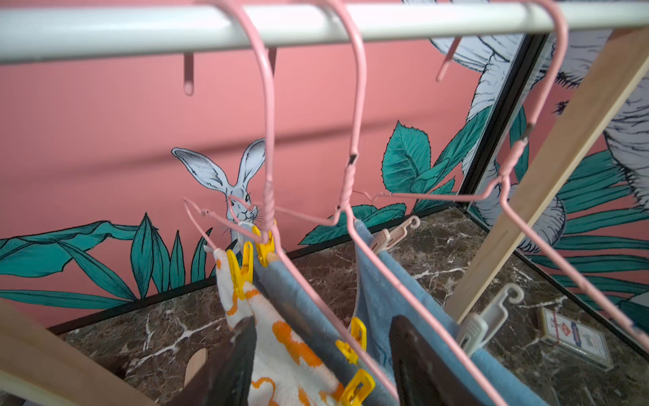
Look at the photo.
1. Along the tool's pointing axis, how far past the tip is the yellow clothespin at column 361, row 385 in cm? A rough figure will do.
approx. 3 centimeters
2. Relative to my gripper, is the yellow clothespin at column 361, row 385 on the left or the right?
right
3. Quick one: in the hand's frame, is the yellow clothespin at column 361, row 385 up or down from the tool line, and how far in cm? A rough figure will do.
11 centimeters down
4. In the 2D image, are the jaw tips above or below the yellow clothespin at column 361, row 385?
above
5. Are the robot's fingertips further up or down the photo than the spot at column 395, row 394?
up
